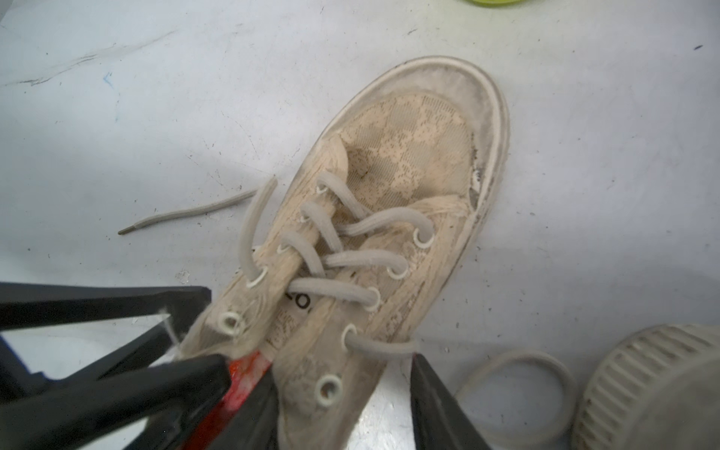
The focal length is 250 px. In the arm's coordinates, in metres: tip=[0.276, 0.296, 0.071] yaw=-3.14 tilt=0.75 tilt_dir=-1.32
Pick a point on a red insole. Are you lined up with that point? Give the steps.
Red insole: pixel (243, 376)
Going straight down, the gripper lands at: (351, 368)
Offset right in the picture: about -0.039 m
Offset up in the picture: about -0.002 m
Picture right, in the arm's axes = (cos(yaw), sin(yaw)) = (cos(-3.14), sin(-3.14)) = (-1.000, -0.002)
Picture up, in the arm's axes = (-sin(yaw), cos(yaw)) = (0.002, -1.000)
Move = offset right * picture right + offset up * picture up = -0.039 * (-1.000, -0.002) + (-0.002) * (0.002, -1.000) = (0.039, 0.002) m
New position = tip + move = (0.276, 0.296) + (0.039, 0.002) = (0.315, 0.298) m
Distance to move = sqrt(0.039^2 + 0.002^2) = 0.039 m
Lined up (within 0.02 m)? 0.039 >= 0.02, so no
